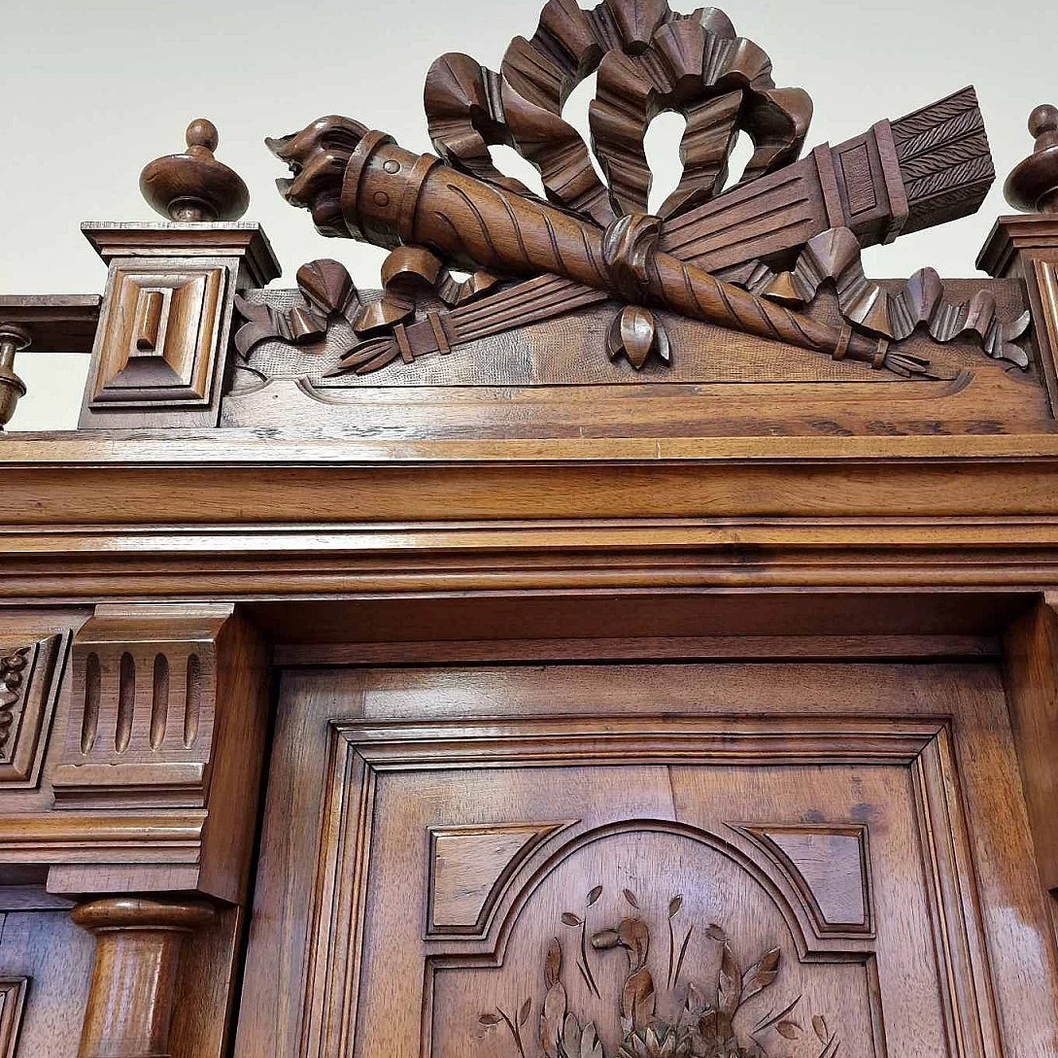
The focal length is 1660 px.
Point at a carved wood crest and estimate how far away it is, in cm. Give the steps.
Pixel: (608, 214)
Edge pixels: (291, 202), (987, 189)
Size in the image = √((987 - 291)² + (202 - 189)²) = 696 px
Real size ≈ 47.2 cm
Distance from the camera = focal length × real size / size in the image = 1660 × 47.2 / 696 = 112.6 cm
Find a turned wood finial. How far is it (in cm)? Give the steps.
Pixel: (194, 181)
Edge pixels: (146, 167), (249, 197)
Size in the image = √((249 - 146)² + (197 - 167)²) = 107 px
Real size ≈ 7.3 cm
Distance from the camera = focal length × real size / size in the image = 1660 × 7.3 / 107 = 113.3 cm
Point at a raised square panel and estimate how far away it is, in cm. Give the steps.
Pixel: (158, 337)
Edge pixels: (125, 403), (196, 268)
Size in the image = √((196 - 125)² + (403 - 268)²) = 153 px
Real size ≈ 9.9 cm
Distance from the camera = focal length × real size / size in the image = 1660 × 9.9 / 153 = 107.4 cm
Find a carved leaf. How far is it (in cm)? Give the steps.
Pixel: (729, 981)
Edge pixels: (728, 941), (729, 1014)
Size in the image = √((729 - 728)² + (1014 - 941)²) = 73 px
Real size ≈ 4.5 cm
Distance from the camera = focal length × real size / size in the image = 1660 × 4.5 / 73 = 102.3 cm
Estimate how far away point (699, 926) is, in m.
1.04
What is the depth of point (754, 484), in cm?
102.8
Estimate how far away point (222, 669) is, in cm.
101.5
